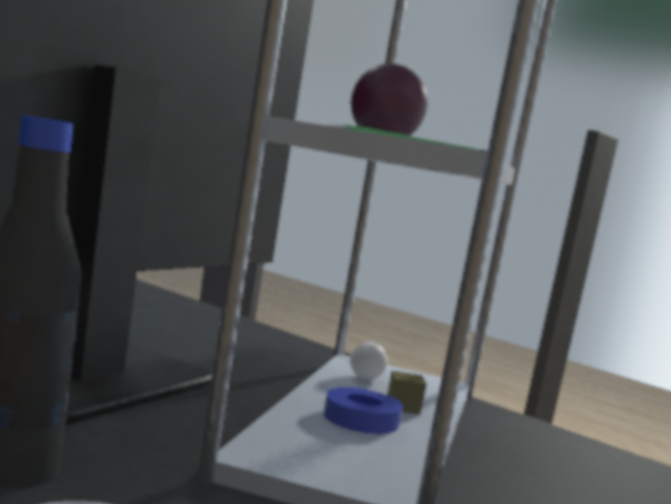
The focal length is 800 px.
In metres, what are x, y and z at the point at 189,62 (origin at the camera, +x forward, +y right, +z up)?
(0.781, -0.140, 0.182)

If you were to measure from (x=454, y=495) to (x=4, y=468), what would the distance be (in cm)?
32.6

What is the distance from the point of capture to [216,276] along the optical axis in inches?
112.17

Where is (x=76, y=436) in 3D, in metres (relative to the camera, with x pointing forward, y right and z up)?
(0.596, -0.197, -0.140)

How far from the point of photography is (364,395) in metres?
0.71

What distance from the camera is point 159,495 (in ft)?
1.71

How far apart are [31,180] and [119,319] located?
10.21 inches

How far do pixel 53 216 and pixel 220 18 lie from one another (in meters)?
0.38

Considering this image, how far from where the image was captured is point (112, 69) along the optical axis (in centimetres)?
66.5

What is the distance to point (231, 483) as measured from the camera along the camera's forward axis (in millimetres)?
552

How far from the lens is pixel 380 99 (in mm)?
665

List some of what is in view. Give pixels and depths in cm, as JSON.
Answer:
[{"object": "bottle", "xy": [26, 323], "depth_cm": 48.2}, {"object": "ball", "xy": [389, 99], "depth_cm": 66.4}, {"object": "block", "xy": [407, 391], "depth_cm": 74.0}]

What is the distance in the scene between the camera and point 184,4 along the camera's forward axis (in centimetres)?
75.9

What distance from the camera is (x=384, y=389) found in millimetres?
810
